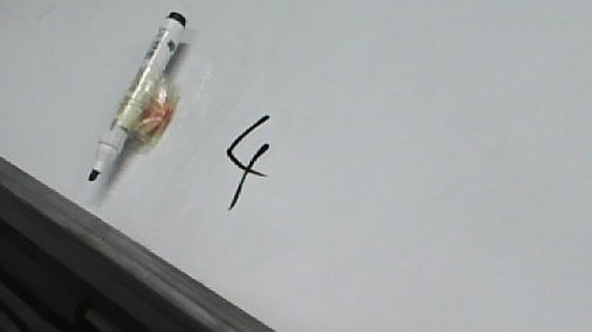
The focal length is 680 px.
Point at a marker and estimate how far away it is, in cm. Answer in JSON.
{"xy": [166, 42], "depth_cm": 45.9}
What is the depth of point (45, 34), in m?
0.574
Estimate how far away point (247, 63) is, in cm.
44.5
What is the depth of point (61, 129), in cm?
50.8
